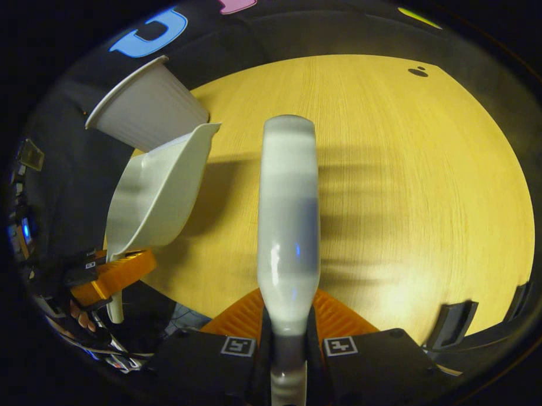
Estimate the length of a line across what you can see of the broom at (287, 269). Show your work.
Actual span ~ 3.4 cm
Opposite edges: (256, 269), (319, 269)
Apparent span = 319 - 256 = 63 px
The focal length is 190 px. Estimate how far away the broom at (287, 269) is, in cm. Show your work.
Depth = focal length * actual span / apparent span = 190 * 3.4 / 63 = 10.3 cm
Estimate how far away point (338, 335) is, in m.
0.076
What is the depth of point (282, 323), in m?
0.090
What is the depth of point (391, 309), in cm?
16.7
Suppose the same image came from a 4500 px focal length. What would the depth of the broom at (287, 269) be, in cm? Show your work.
Depth = focal length * actual span / apparent span = 4500 * 3.4 / 63 = 242.9 cm
